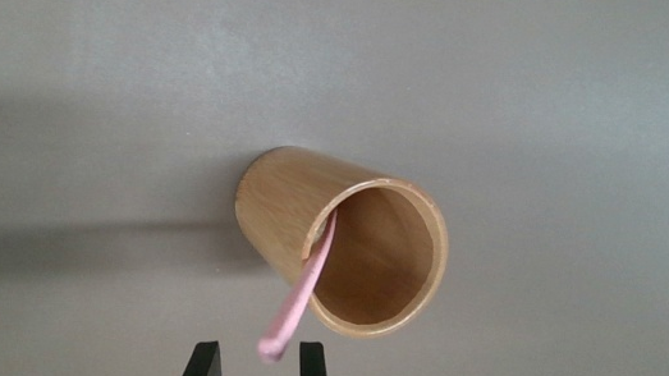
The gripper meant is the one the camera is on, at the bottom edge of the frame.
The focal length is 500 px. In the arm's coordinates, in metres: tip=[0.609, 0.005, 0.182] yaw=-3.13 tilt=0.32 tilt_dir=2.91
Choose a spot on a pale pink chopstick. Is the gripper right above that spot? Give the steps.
Pale pink chopstick: pixel (273, 343)
Where the gripper would land: (256, 362)
Offset right in the image ≈ 0.005 m
Offset up in the image ≈ 0.007 m
Image right, in the arm's axes = (cos(yaw), sin(yaw)) = (cos(-3.13), sin(-3.13)) = (-1.000, -0.012)
Image up, in the arm's axes = (-sin(yaw), cos(yaw)) = (0.012, -1.000)
Move = offset right × image right + offset up × image up = 0.005 × (-1.000, -0.012) + 0.007 × (0.012, -1.000) = (-0.005, -0.007) m
Target = tip + move = (0.609, 0.005) + (-0.005, -0.007) = (0.604, -0.002) m
Distance to move = √((-0.005)² + (-0.007)²) = 0.009 m
Lined up (within 0.02 m)? 0.009 < 0.02, so yes
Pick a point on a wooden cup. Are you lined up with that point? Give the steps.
Wooden cup: pixel (384, 269)
Where the gripper would land: (256, 362)
Offset right in the image ≈ 0.098 m
Offset up in the image ≈ -0.010 m (as if seen from straight overhead; perspective puts the point's pixel above the landing spot)
Image right, in the arm's axes = (cos(yaw), sin(yaw)) = (cos(-3.13), sin(-3.13)) = (-1.000, -0.012)
Image up, in the arm's axes = (-sin(yaw), cos(yaw)) = (0.012, -1.000)
Move = offset right × image right + offset up × image up = 0.098 × (-1.000, -0.012) + (-0.010) × (0.012, -1.000) = (-0.098, 0.009) m
Target = tip + move = (0.609, 0.005) + (-0.098, 0.009) = (0.511, 0.014) m
Distance to move = √((-0.098)² + 0.009²) = 0.098 m
Lined up (within 0.02 m)? 0.098 ≥ 0.02, so no
